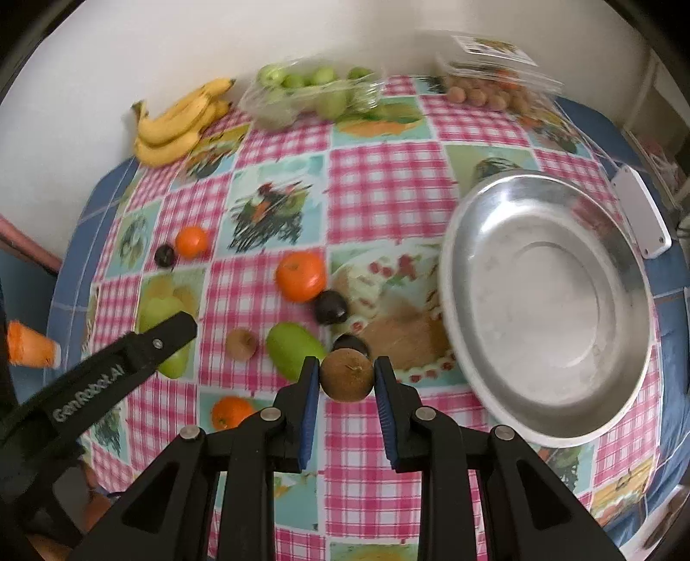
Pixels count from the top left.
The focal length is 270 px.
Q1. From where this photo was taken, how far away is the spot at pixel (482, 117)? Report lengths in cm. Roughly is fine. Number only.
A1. 25

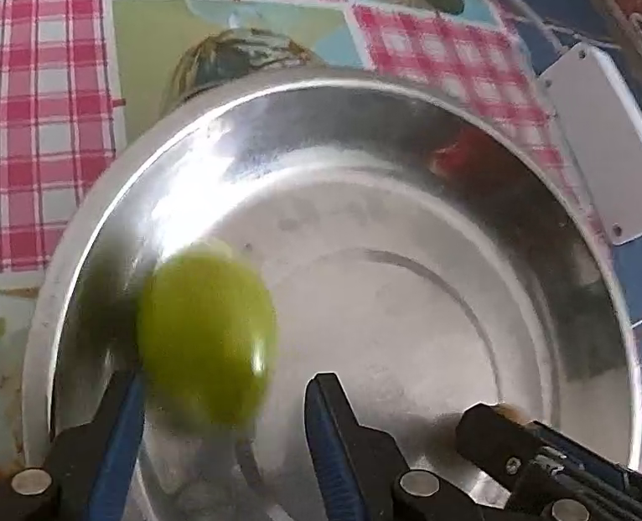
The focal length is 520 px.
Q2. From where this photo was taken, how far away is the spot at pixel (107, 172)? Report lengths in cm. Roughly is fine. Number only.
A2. 13

